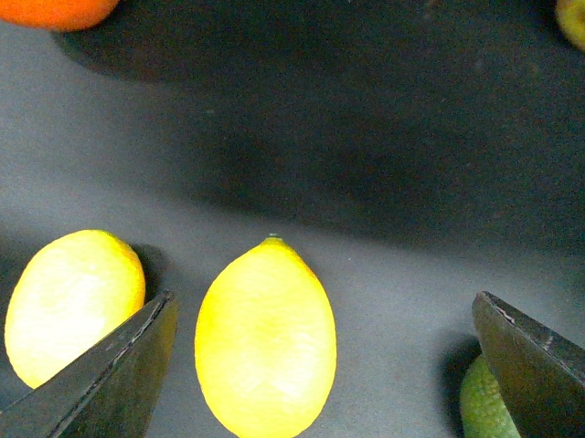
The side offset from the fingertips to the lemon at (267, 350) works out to 1.8 centimetres left.
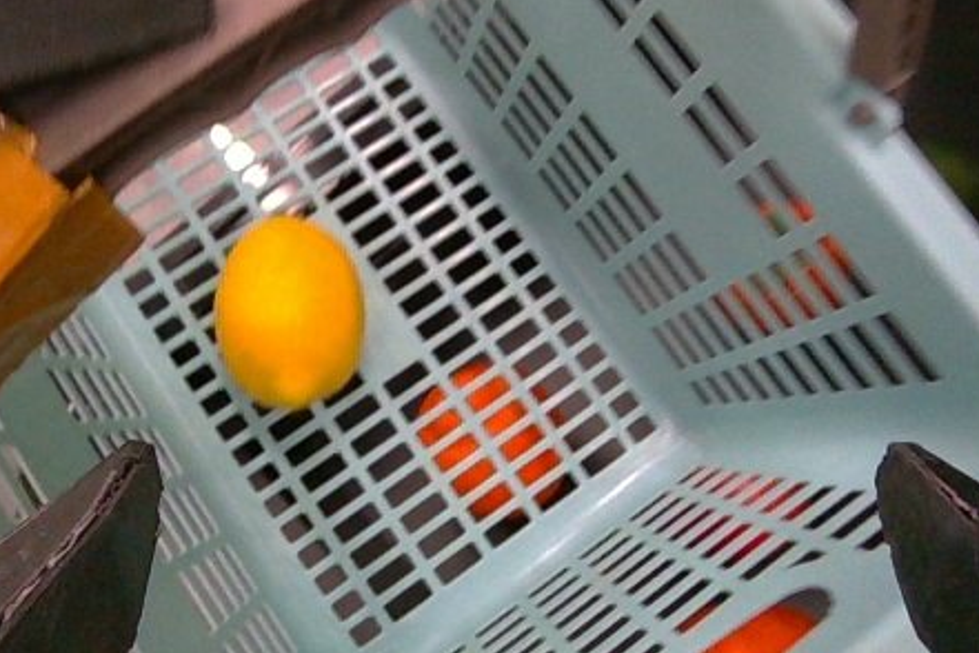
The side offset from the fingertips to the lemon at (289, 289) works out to 7.2 centimetres left.
